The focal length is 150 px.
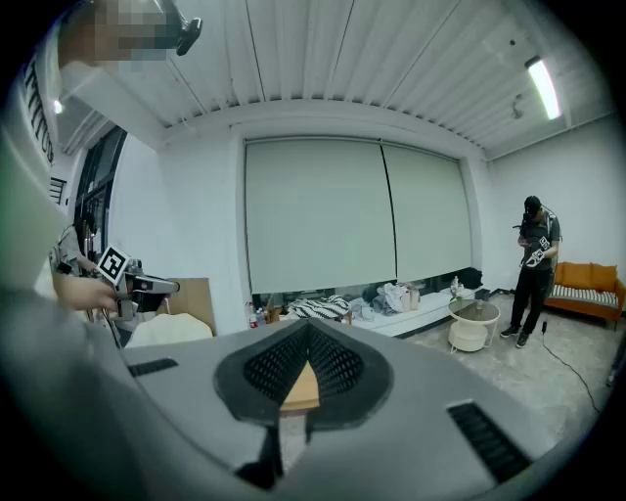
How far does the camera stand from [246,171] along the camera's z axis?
1557 millimetres

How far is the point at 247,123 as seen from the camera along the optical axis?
1.339 m

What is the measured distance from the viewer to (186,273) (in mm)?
1325

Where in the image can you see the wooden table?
(302, 387)

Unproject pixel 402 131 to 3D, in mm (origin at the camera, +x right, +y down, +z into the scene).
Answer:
(1221, -1536, 1478)

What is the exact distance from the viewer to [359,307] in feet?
5.302

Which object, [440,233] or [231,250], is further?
[440,233]

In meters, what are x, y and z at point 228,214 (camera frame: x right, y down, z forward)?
(-0.807, -0.326, 1.347)

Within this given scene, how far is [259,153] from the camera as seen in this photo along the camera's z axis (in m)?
1.564

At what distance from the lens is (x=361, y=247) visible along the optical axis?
1646 mm

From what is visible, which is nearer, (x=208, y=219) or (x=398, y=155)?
(x=208, y=219)

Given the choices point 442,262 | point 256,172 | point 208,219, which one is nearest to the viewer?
point 208,219

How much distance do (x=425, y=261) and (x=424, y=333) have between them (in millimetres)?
961

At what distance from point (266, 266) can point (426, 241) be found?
208.9 centimetres

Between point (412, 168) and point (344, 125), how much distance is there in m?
1.098

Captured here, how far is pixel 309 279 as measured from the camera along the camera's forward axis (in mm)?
1610

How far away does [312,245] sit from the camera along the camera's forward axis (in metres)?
1.607

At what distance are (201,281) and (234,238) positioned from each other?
59.2cm
